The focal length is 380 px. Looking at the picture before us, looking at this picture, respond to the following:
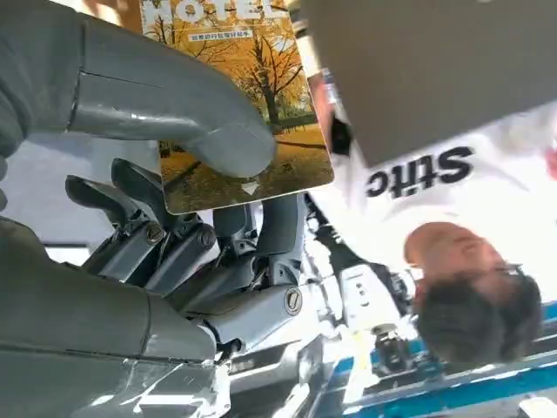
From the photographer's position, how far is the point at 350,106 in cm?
36.7

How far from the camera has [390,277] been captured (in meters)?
2.288

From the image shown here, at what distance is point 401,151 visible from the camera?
34.3 centimetres

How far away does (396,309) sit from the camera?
7.359 feet

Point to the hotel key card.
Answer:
[292, 96]

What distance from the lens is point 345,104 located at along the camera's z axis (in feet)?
1.210
